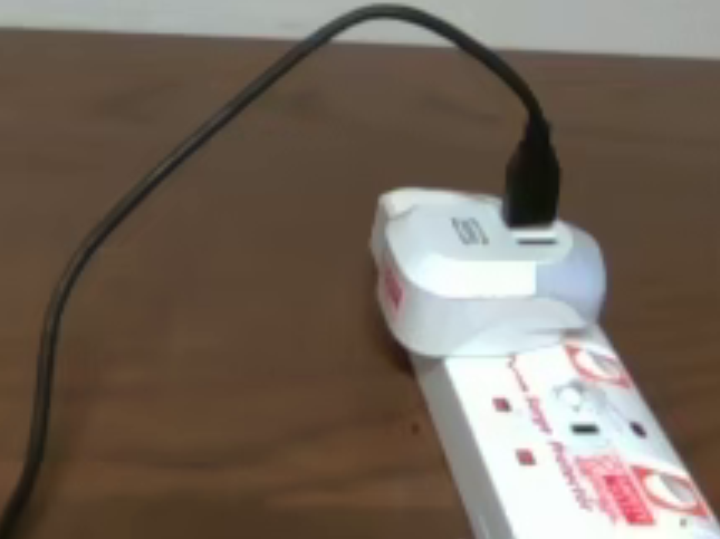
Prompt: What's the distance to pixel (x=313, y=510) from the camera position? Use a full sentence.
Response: The range from the camera to pixel (x=313, y=510) is 13 in.

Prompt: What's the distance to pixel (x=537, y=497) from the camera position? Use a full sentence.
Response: The range from the camera to pixel (x=537, y=497) is 13 in.

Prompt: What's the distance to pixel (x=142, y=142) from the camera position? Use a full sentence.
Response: The range from the camera to pixel (x=142, y=142) is 20 in.

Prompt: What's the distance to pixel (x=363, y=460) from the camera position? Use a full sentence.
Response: The range from the camera to pixel (x=363, y=460) is 14 in.

